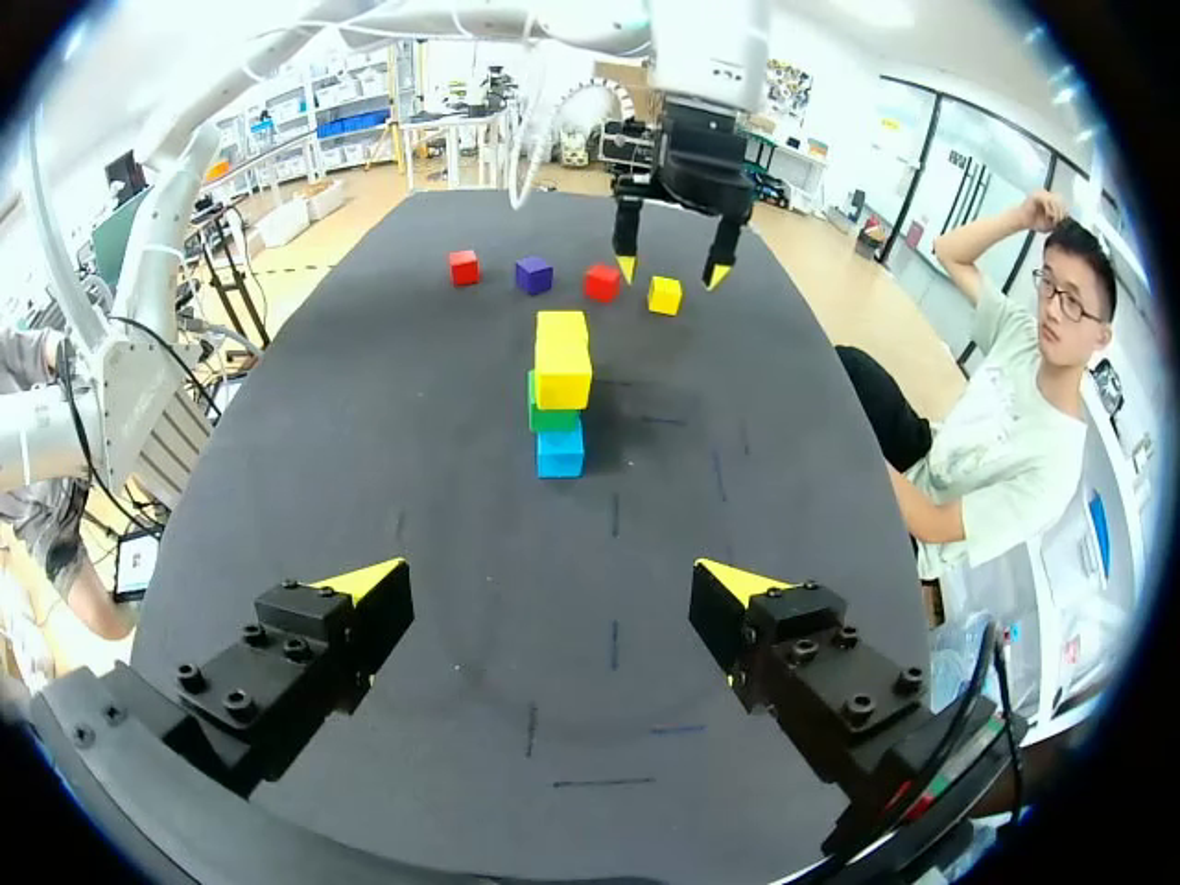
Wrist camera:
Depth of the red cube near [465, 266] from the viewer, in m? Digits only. 0.403
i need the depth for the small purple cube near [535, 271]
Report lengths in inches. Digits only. 15.3
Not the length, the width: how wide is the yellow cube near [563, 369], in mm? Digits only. 30
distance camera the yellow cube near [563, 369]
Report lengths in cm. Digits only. 21.4
